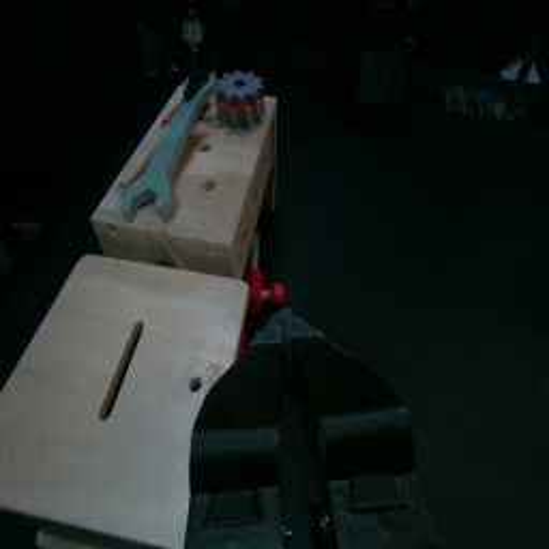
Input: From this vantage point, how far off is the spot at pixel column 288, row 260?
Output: About 44.9 cm.
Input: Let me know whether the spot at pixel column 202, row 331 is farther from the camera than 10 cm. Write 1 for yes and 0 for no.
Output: 1
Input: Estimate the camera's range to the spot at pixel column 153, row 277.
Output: About 27.8 cm.
